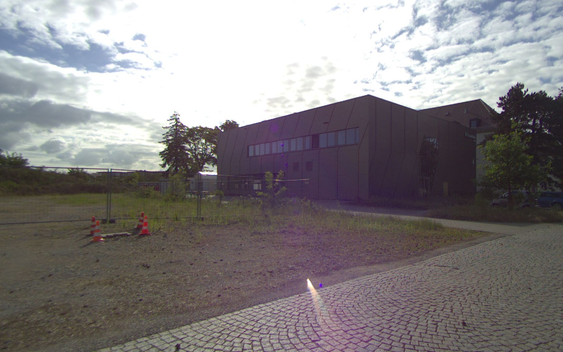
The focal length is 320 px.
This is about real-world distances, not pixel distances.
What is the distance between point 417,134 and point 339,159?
10.8 m

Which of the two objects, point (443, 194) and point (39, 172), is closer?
point (443, 194)

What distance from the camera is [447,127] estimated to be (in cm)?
4279

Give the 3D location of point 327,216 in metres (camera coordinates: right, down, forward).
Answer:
(2.09, 1.78, 14.63)

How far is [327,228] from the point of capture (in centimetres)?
1130

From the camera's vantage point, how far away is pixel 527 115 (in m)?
48.4

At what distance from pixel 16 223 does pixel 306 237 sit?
10.0m

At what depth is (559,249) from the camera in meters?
7.73

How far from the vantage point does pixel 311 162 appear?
3701 centimetres

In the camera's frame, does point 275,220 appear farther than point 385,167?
No

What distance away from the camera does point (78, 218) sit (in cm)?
1292

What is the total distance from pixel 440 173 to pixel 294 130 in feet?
65.3

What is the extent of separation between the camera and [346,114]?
33143mm

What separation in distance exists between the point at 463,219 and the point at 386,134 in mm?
19635

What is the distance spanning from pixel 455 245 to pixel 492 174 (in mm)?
14935

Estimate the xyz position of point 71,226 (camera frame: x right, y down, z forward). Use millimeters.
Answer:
(-6662, 1533, 10479)

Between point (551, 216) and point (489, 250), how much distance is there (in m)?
12.7

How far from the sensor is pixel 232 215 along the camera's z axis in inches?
574

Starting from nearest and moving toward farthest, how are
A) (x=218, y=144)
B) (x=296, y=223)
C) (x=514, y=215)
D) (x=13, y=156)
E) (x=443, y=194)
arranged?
(x=296, y=223)
(x=514, y=215)
(x=443, y=194)
(x=218, y=144)
(x=13, y=156)

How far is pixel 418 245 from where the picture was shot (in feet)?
27.3

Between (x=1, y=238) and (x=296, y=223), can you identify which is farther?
(x=296, y=223)

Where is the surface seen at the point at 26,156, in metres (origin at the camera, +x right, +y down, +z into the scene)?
(-49.69, -3.55, 64.96)

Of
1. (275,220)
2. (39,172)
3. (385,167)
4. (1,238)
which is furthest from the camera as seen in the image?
(39,172)
